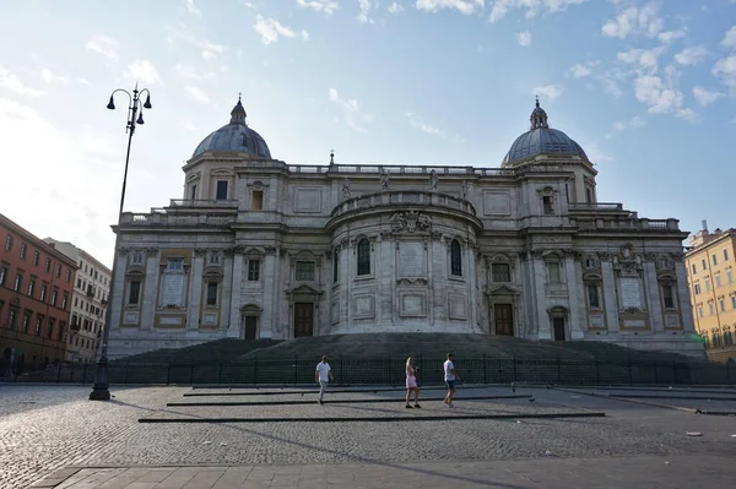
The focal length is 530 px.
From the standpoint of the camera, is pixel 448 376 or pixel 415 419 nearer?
pixel 415 419

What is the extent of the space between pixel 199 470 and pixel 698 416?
1338 cm

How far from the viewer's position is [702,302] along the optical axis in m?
63.9

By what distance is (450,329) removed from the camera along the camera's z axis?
39.1 metres

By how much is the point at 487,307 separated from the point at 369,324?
471 inches

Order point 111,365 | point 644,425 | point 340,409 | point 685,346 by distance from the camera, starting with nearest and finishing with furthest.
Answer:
point 644,425 → point 340,409 → point 111,365 → point 685,346

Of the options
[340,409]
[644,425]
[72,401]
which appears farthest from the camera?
[72,401]

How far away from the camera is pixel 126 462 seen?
8.48 m

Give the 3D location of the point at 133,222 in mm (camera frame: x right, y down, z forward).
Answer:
(-20779, -1953, 47281)

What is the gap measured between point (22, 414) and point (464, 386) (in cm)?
1633

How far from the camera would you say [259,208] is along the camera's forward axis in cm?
4747

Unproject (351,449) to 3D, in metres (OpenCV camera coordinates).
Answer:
(-0.30, 3.69, 9.62)

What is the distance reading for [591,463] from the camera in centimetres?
827

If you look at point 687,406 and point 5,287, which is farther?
point 5,287

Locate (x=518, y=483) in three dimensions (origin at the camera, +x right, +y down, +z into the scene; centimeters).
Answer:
(198, 316, 705)

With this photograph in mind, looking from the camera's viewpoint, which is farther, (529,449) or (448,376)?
(448,376)

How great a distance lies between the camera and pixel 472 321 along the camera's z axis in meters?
40.9

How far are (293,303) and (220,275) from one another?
6.84m

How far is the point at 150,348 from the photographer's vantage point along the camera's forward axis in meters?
43.9

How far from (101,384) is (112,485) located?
44.4ft

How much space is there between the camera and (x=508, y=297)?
46.1 m

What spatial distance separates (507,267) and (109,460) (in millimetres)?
41663

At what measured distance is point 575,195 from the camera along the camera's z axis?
5541cm
